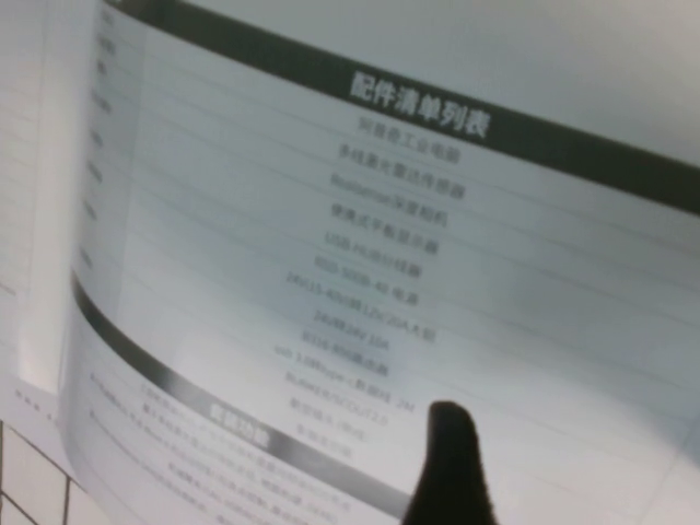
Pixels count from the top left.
In camera coordinates, the surface at (153, 434) has a depth of 16.6 centimeters.
The estimated distance from the printed page located at (328, 218) to the surface at (664, 258) is 5.7 centimeters.
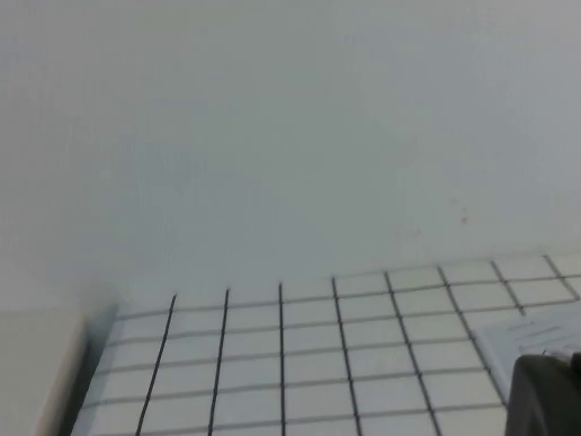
In camera coordinates, the book located at (580, 331) has a depth of 50.4 centimeters.
The estimated distance from the surface at (118, 239) to the book located at (580, 331) is 38.6 centimeters.
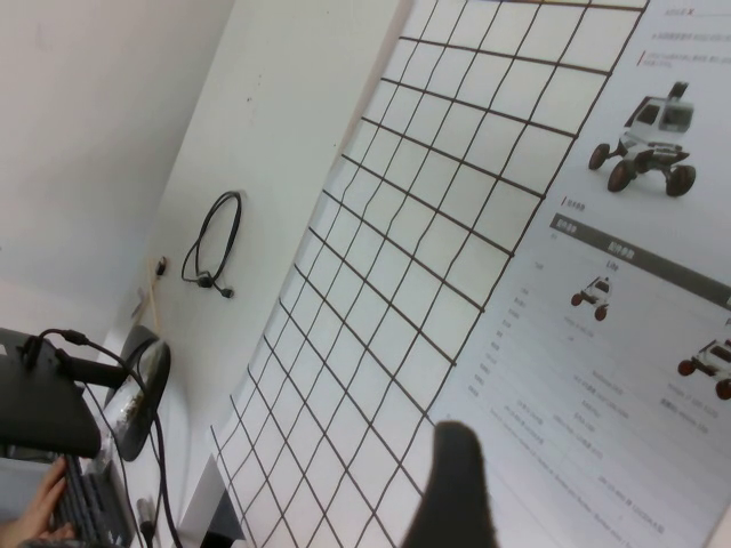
In camera coordinates, the surface at (369, 139) has a depth of 64.2 centimeters.
The estimated distance from the surface at (133, 179) to the surface at (586, 300) is 104.6 centimeters.
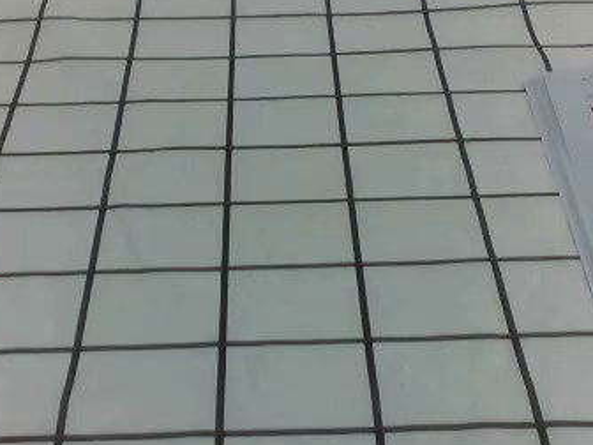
In camera coordinates, the surface at (528, 237) has a depth of 38.6 centimeters.
The estimated distance from the surface at (90, 401) to the surface at (300, 75) is 21.4 centimeters.
